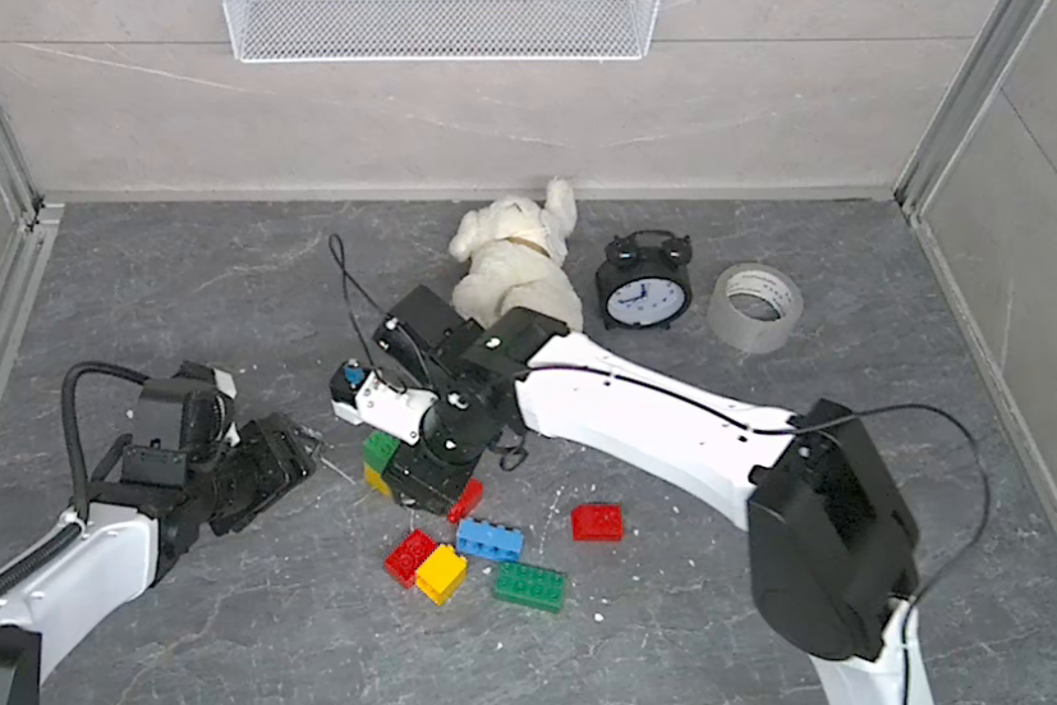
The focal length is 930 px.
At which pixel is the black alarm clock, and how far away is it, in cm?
(643, 280), 103.4 cm
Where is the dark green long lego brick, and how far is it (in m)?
(552, 591), 0.881 m
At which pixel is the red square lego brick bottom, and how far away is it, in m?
(410, 553), 0.904 m
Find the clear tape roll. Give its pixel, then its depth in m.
(770, 283), 1.109 m
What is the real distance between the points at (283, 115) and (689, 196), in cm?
54.8
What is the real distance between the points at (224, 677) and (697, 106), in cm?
83.8
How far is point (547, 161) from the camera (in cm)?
122.6
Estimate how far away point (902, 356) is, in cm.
107.5
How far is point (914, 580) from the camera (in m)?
0.57
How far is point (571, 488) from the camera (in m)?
0.97
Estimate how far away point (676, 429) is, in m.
0.57
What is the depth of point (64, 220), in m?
1.23
